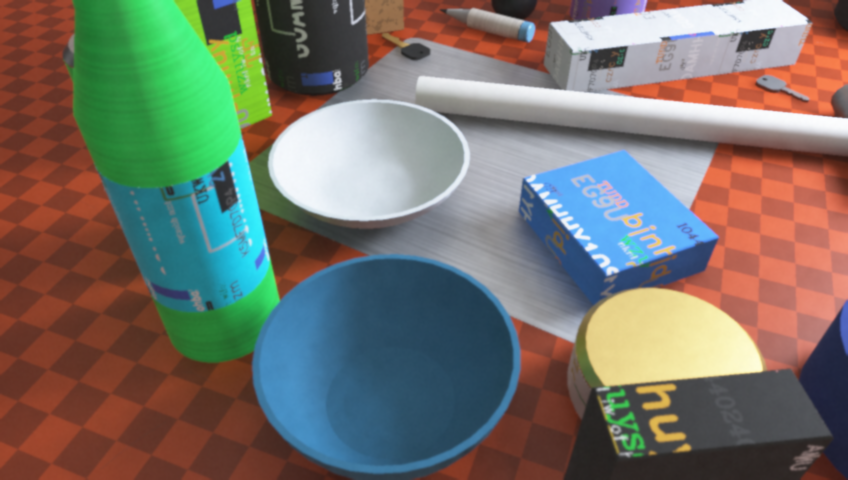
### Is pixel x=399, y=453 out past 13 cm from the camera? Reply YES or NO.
YES

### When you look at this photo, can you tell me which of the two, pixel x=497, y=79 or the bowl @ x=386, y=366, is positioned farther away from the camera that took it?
pixel x=497, y=79

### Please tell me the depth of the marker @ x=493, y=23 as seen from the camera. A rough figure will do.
~59 cm

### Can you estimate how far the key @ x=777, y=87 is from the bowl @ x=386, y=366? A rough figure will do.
~40 cm

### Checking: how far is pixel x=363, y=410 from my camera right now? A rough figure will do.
~31 cm

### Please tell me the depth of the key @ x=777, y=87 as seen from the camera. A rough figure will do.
~52 cm

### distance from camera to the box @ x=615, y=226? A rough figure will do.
~37 cm

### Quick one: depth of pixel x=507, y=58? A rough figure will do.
~57 cm

